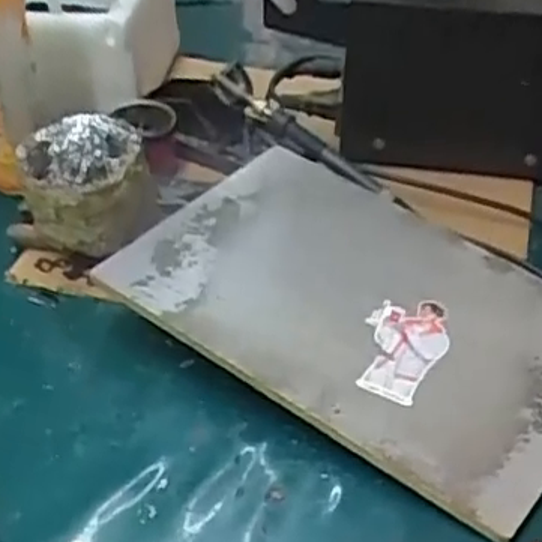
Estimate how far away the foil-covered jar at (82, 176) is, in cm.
59.3
